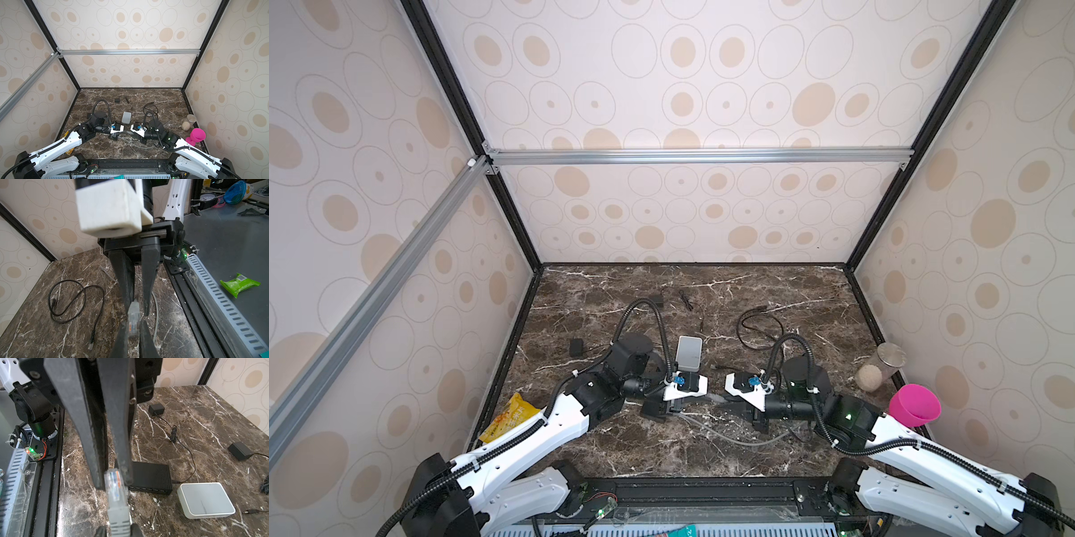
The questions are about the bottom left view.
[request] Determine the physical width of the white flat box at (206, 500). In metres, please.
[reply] About 0.077 metres
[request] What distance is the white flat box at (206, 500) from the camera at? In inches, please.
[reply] About 11.5 inches
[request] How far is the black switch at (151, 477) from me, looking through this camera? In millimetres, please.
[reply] About 317 millimetres
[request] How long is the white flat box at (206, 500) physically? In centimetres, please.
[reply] About 11.0 centimetres
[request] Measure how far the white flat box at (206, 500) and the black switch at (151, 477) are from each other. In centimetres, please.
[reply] About 12.6 centimetres
